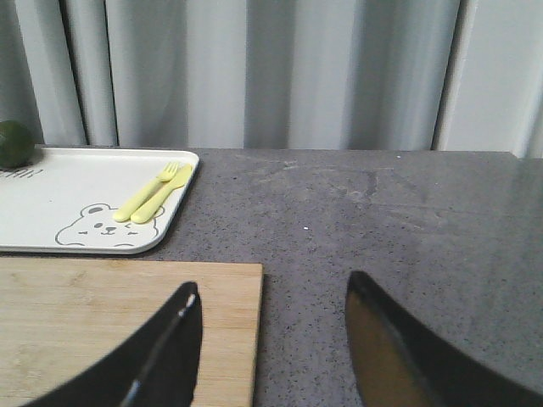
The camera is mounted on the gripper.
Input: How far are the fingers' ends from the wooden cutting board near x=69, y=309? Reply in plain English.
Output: The straight-line distance between the gripper tips and the wooden cutting board near x=69, y=309 is 30.4 cm.
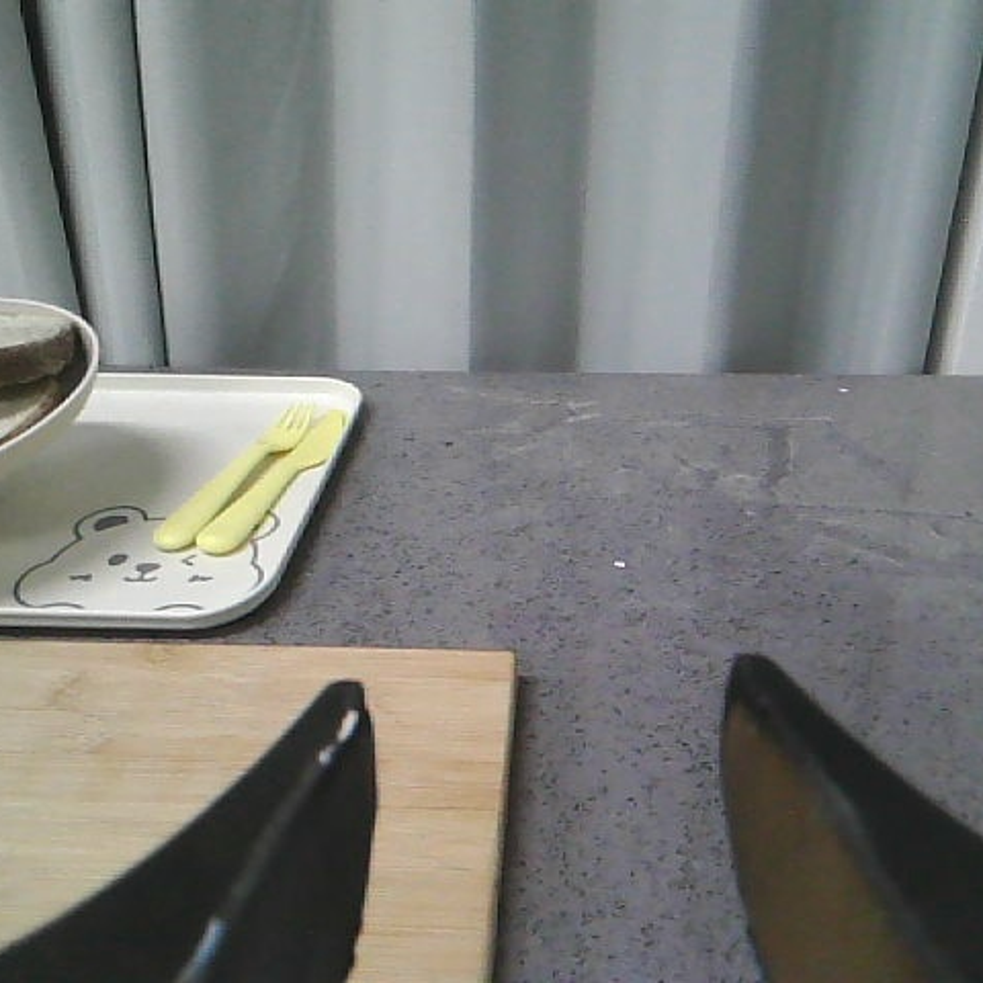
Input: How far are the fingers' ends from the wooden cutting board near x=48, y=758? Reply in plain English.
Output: The straight-line distance between the gripper tips and the wooden cutting board near x=48, y=758 is 30.7 cm.
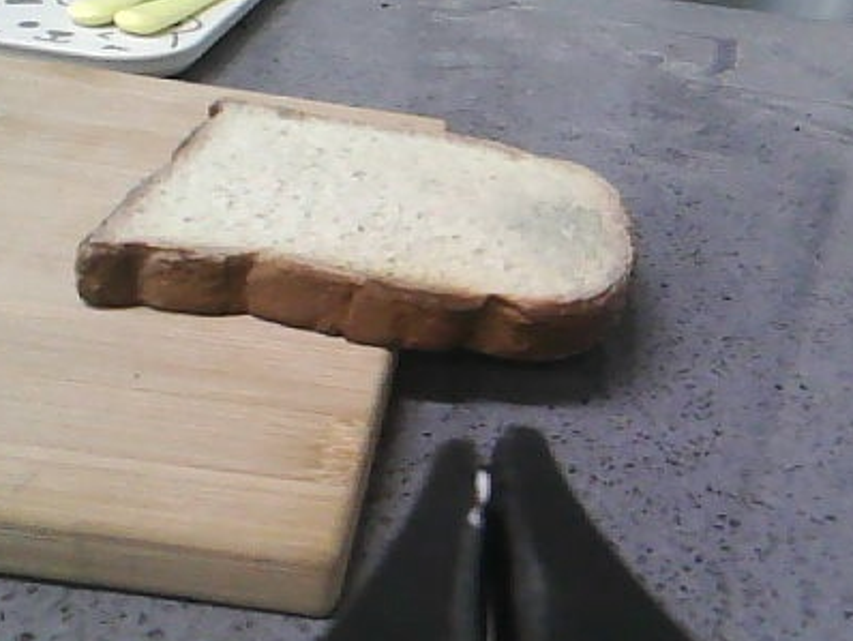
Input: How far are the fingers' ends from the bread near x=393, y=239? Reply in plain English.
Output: The straight-line distance between the gripper tips and the bread near x=393, y=239 is 16.6 cm.
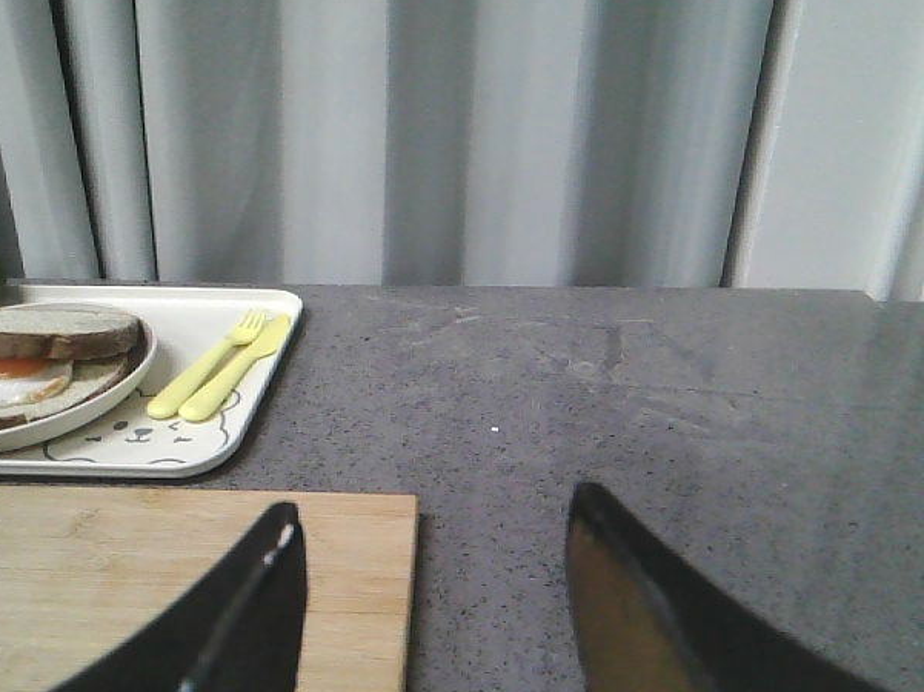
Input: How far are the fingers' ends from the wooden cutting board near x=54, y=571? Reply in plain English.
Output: The straight-line distance between the gripper tips and the wooden cutting board near x=54, y=571 is 31.5 cm.
